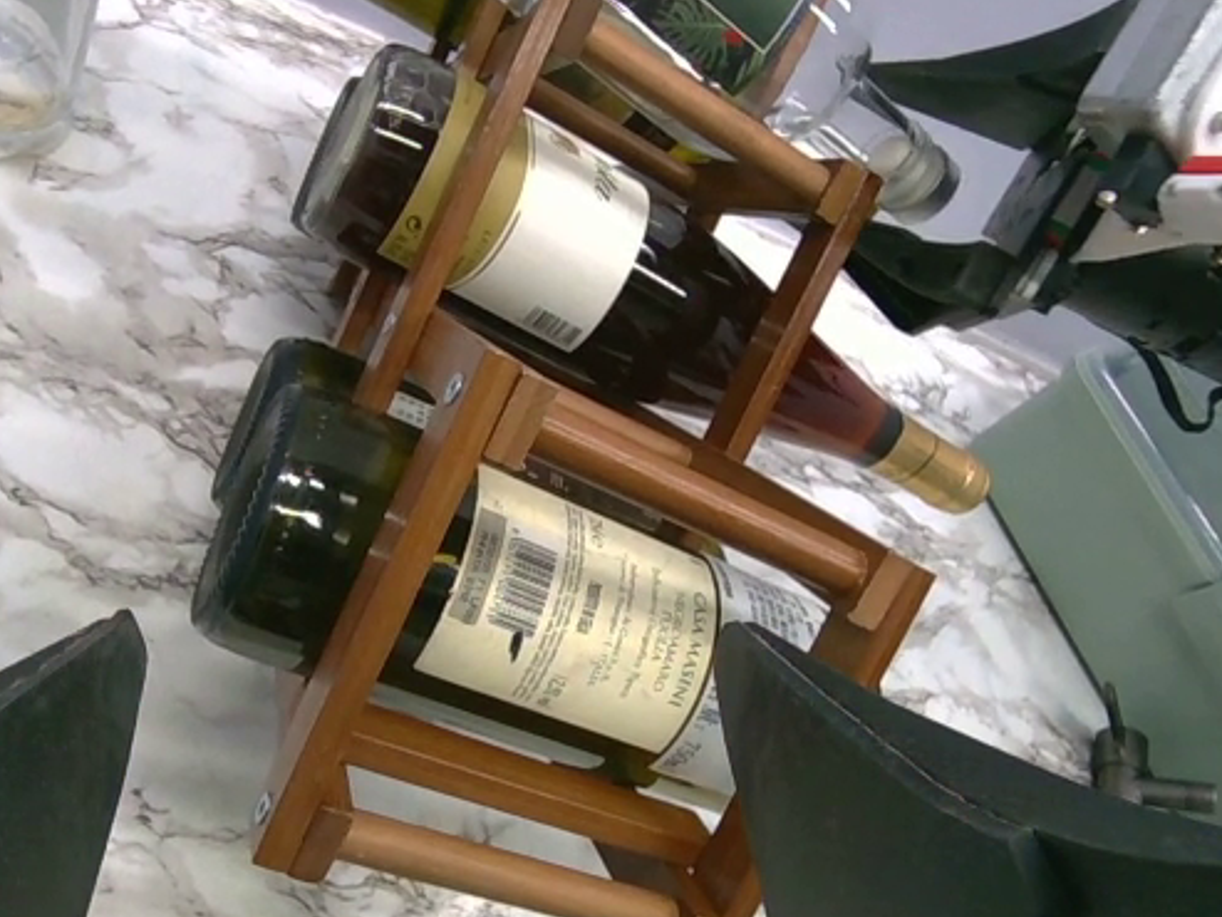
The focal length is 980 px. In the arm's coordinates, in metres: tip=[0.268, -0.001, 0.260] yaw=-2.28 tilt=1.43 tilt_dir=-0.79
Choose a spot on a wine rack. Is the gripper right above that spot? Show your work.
Wine rack: at (680, 890)
Going straight down, the gripper lands at: (270, 777)
Gap right in the image ~ 0.117 m
Gap up in the image ~ -0.013 m
Image right, in the arm's axes = (cos(yaw), sin(yaw)) = (cos(-2.28), sin(-2.28)) = (-0.651, -0.759)
Image up, in the arm's axes = (-sin(yaw), cos(yaw)) = (0.759, -0.651)
Move = gap right * image right + gap up * image up = 0.117 * (-0.651, -0.759) + (-0.013) * (0.759, -0.651) = (-0.086, -0.080) m
Goal = tip + move = (0.268, -0.001) + (-0.086, -0.080) = (0.182, -0.081) m
Distance to move = sqrt((-0.086)**2 + (-0.080)**2) = 0.117 m
Lined up (within 0.02 m)? 0.117 >= 0.02, so no
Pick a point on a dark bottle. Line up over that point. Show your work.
Dark bottle: at (603, 286)
Going straight down, the gripper lands at: (270, 777)
Gap right in the image ~ 0.099 m
Gap up in the image ~ 0.184 m
Image right, in the arm's axes = (cos(yaw), sin(yaw)) = (cos(-2.28), sin(-2.28)) = (-0.651, -0.759)
Image up, in the arm's axes = (-sin(yaw), cos(yaw)) = (0.759, -0.651)
Move = gap right * image right + gap up * image up = 0.099 * (-0.651, -0.759) + 0.184 * (0.759, -0.651) = (0.075, -0.195) m
Goal = tip + move = (0.268, -0.001) + (0.075, -0.195) = (0.343, -0.196) m
Distance to move = sqrt(0.075**2 + (-0.195)**2) = 0.209 m
Lined up before moving (within 0.02 m)? 0.209 >= 0.02, so no
